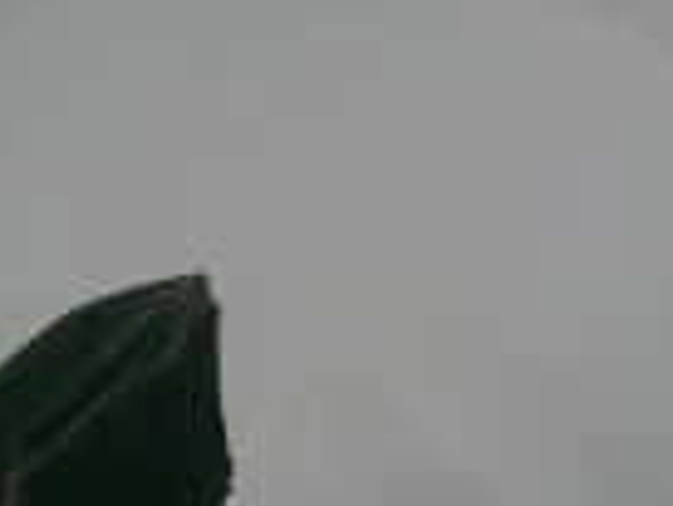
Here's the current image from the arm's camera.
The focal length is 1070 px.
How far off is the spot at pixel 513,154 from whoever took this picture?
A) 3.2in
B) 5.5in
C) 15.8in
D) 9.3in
D
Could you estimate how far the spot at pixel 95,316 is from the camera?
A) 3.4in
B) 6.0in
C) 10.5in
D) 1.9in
A
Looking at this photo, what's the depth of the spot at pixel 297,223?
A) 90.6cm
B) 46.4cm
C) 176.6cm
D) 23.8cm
D
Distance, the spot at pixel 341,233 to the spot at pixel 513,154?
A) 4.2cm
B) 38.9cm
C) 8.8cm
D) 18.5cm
A
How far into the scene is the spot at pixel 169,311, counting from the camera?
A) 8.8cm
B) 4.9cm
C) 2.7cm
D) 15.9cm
A
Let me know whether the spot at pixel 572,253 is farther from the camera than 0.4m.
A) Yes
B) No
B
